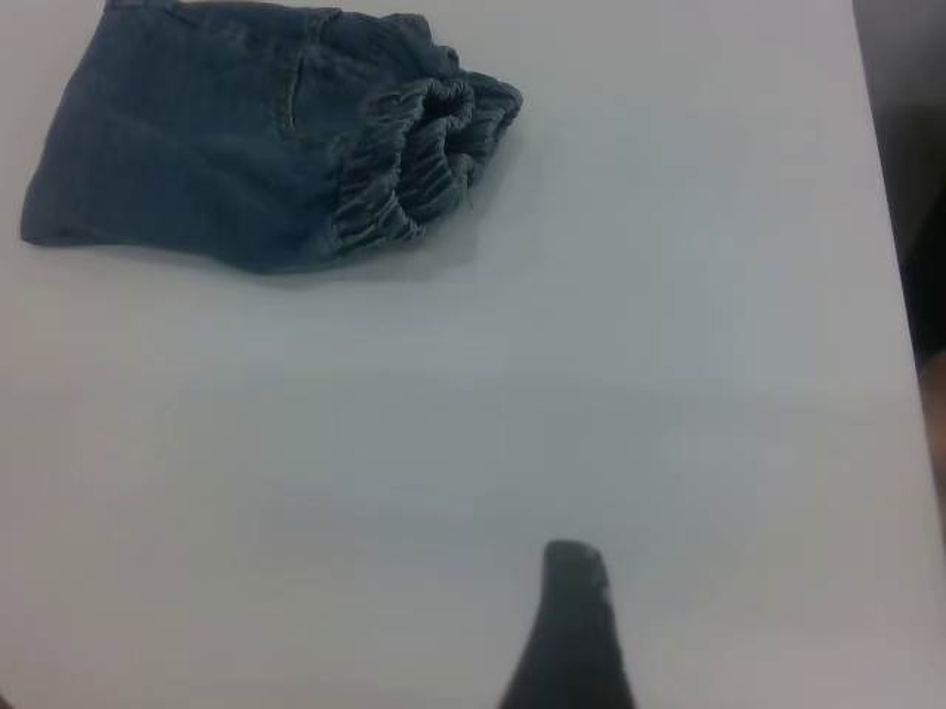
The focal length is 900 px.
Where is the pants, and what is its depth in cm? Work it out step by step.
Pixel: (192, 146)
Opposite edges: (52, 121), (491, 155)
Size in pixels = √((491 - 52)² + (155 - 121)²) = 440 px
Real size ≈ 27.3 cm
Depth = focal length × real size / size in pixels = 900 × 27.3 / 440 = 55.8 cm
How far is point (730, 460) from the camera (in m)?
0.453
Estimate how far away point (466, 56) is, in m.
0.618
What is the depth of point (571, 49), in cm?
62.1
